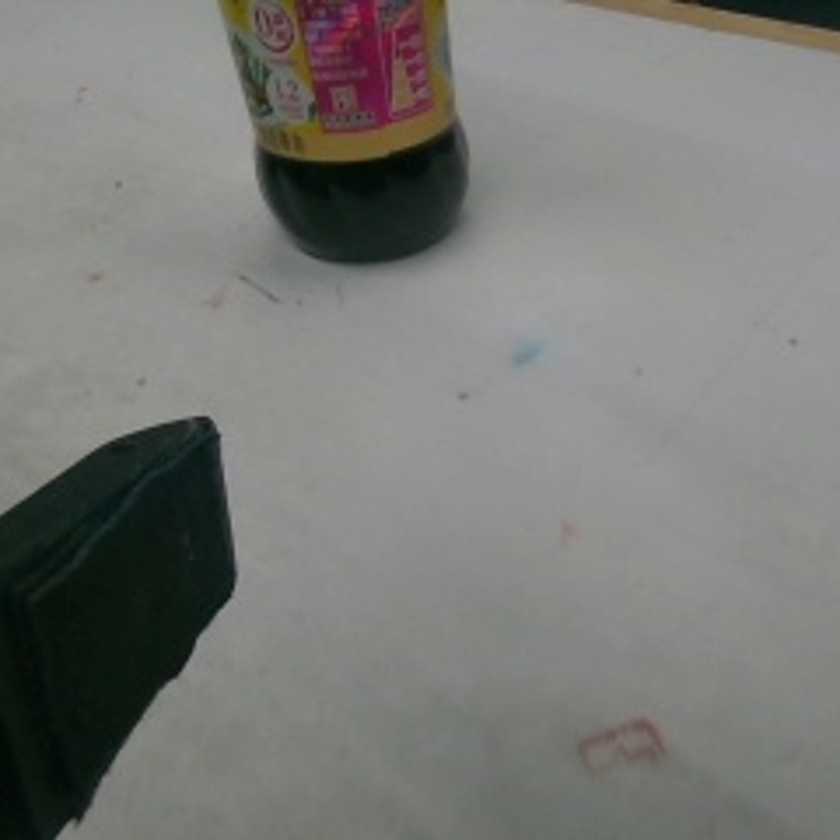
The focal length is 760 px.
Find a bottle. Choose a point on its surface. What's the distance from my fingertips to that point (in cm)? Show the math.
Where the fingertips would meet: pixel (597, 464), depth ≈ 11.2 cm
Bottle: pixel (341, 61), depth ≈ 19.3 cm
Forward = object depth - fingertip depth = 19.3 - 11.2 = 8.1 cm
Right of the fingertips ≈ -5.9 cm
Down from the fingertips ≈ -9.8 cm
Distance = sqrt(forward^2 + right^2 + down^2) = sqrt(8.1^2 + (-5.9)^2 + (-9.8)^2) = 14.0 cm
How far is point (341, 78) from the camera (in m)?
0.196
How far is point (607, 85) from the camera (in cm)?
34.1
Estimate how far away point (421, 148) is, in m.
0.218
